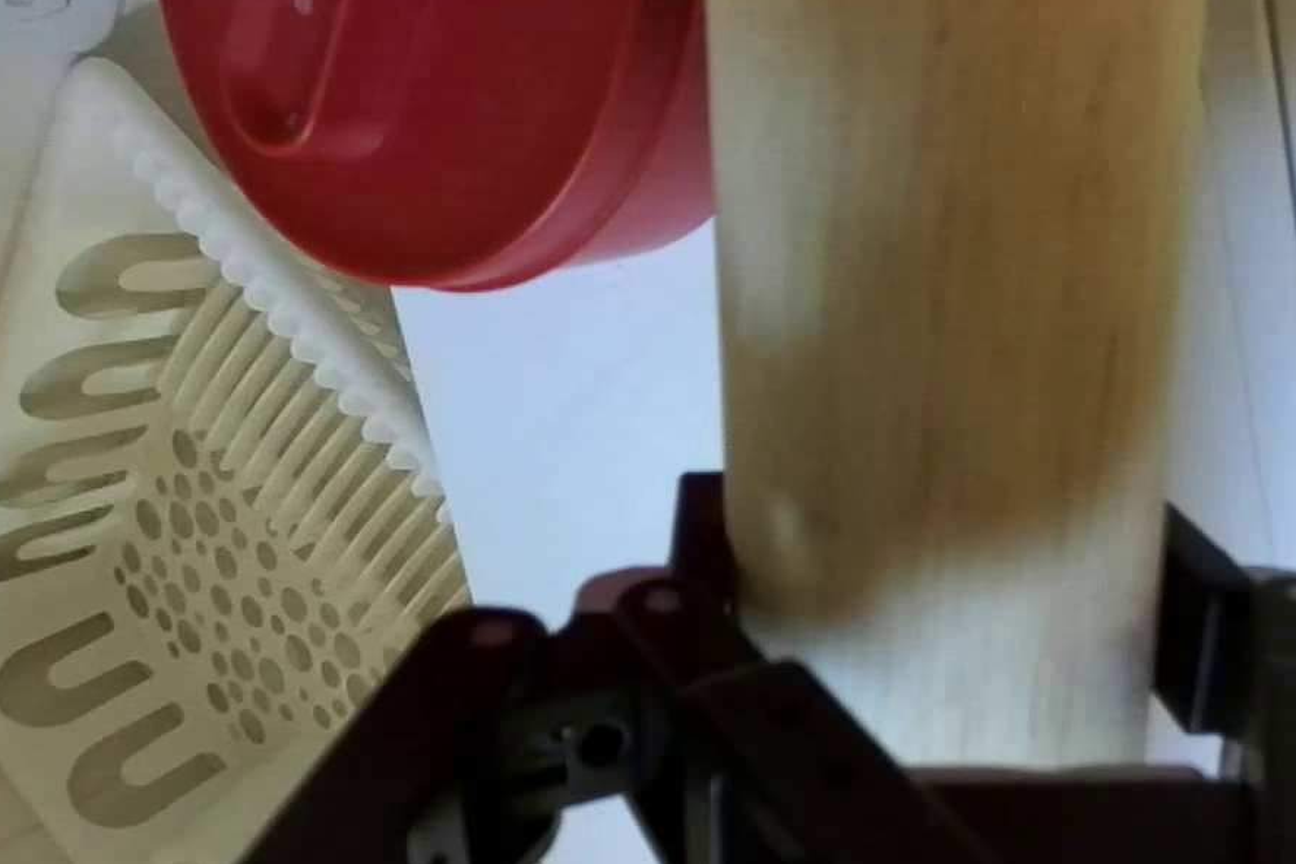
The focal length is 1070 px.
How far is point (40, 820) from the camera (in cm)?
66.2
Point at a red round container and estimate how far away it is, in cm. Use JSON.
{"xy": [435, 18], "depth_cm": 18.4}
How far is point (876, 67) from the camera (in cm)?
10.5
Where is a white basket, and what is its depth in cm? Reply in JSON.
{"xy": [187, 573], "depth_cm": 70.4}
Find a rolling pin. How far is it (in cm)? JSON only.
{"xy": [954, 8], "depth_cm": 10.2}
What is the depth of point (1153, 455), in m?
0.123
